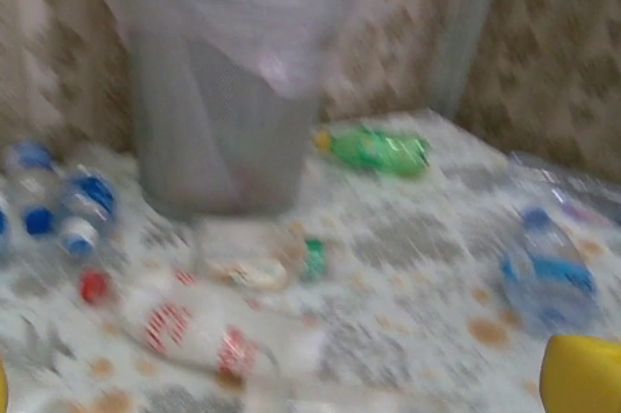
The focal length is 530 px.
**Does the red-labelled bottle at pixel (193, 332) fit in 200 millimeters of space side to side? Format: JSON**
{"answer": true}

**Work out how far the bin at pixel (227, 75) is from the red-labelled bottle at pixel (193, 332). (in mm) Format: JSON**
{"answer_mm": 240}

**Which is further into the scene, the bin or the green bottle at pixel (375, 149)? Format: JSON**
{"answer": "green bottle"}

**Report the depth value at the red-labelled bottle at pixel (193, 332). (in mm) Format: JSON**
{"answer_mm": 448}

